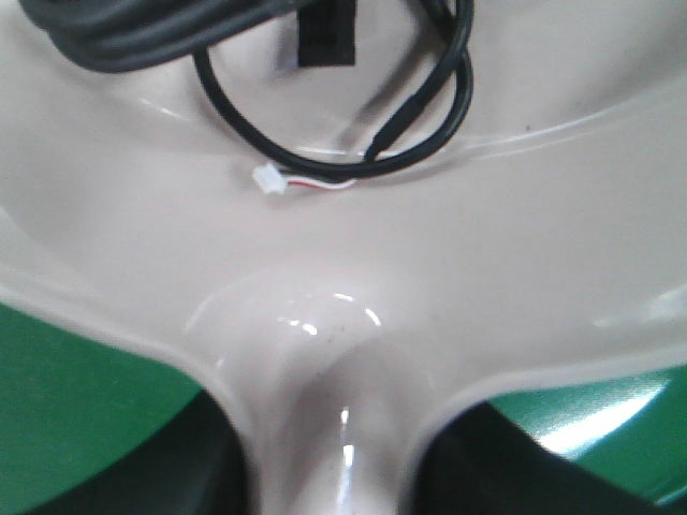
distance from camera to the small white connector at <269, 180>? Report lengths in inches. Number only.
Answer:
5.2
From the surface at <539, 64>, how far is the small white connector at <269, 180>? Report lengths in inches. Number only.
Answer:
2.9
checking depth order, the surface at <456, 65> or the surface at <199, 44> nearer the camera?
Answer:
surface at <199, 44>
how far between the surface at <515, 144> and the surface at <280, 477>
Report lengths in inches. Number only.
Answer:
3.9
I need to know: is the surface at <44, 63> over 7.8 inches from the camera?
Answer:
No
More than 2 inches between the camera and the surface at <280, 477>?
Answer:
Yes
distance from camera to the surface at <471, 29>? Report lengths in inches. Number only.
Answer:
5.0
